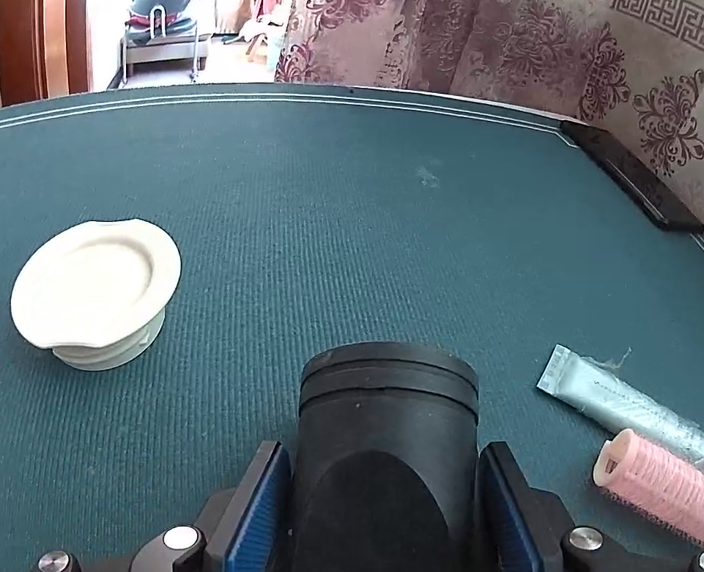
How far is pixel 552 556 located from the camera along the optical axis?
65 millimetres

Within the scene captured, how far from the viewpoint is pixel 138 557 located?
0.221 ft

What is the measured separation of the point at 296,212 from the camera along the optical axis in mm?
224

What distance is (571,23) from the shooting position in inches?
15.32

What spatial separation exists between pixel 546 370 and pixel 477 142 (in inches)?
8.59

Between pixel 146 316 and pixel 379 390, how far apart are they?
82mm

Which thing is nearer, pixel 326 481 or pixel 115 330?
pixel 326 481

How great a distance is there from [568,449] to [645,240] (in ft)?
0.695

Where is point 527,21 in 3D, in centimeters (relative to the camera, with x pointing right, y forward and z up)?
(17.0, 37.7, 27.5)

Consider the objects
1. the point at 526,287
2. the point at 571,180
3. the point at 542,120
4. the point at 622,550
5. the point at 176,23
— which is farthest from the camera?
the point at 176,23

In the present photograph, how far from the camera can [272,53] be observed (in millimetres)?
2936

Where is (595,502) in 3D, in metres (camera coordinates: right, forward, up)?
(0.088, 0.132, -0.077)

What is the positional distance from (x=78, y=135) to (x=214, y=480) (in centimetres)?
25.7

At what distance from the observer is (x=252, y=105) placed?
31.1 cm

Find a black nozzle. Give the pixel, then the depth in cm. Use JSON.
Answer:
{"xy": [389, 479], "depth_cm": 9.1}

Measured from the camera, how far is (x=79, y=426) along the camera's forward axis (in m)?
0.125

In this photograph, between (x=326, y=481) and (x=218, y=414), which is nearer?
(x=326, y=481)

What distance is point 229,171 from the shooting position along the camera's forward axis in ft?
0.799
